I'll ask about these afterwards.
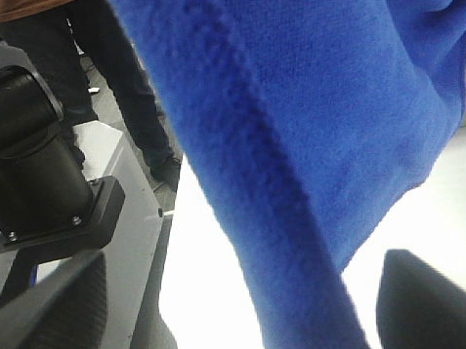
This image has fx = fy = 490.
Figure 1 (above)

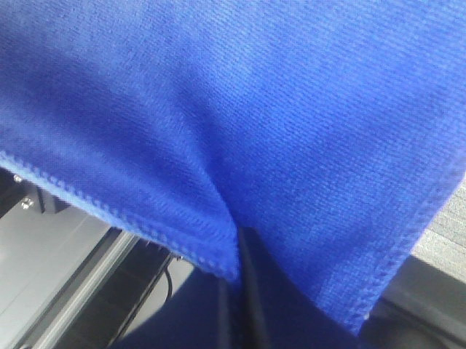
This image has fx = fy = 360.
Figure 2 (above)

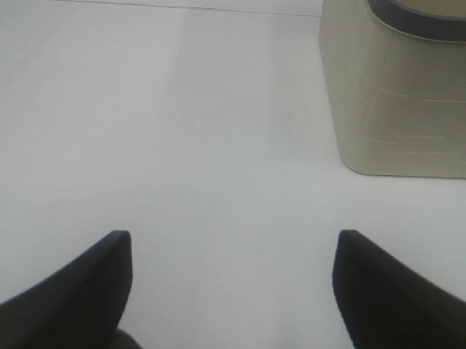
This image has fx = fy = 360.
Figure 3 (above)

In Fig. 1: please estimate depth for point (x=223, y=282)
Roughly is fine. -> 16 inches
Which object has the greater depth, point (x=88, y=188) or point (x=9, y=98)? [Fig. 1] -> point (x=88, y=188)
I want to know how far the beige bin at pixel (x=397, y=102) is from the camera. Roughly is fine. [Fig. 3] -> 14 inches
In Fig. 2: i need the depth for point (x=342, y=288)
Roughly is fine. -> 4 inches
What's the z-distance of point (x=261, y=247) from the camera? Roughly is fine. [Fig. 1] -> 3 inches
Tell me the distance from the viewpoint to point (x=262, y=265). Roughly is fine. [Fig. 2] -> 4 inches
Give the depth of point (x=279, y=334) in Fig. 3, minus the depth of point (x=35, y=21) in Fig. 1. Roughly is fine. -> -34 inches
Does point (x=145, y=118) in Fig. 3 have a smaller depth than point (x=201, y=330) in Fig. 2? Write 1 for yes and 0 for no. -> 0
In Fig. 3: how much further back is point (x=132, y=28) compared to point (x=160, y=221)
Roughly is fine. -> 9 inches
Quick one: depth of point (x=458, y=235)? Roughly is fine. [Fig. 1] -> 15 inches
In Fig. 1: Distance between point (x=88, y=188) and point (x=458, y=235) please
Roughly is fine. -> 13 inches
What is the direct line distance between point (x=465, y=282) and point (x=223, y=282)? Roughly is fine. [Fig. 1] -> 7 inches
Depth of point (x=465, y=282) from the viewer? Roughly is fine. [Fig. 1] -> 14 inches
